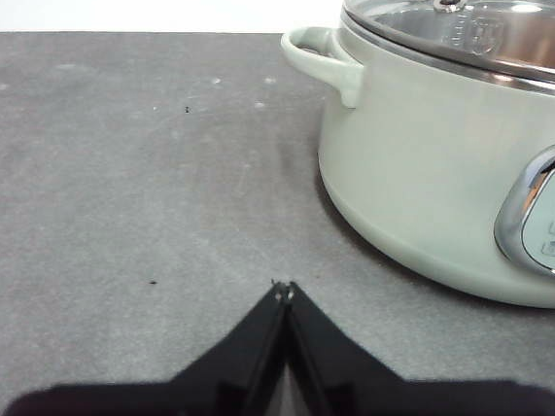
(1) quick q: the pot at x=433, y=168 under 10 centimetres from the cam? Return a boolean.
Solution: False
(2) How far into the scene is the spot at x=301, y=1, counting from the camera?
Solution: Roughly 68.9 centimetres.
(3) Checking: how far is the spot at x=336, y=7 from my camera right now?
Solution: Roughly 70.1 centimetres.
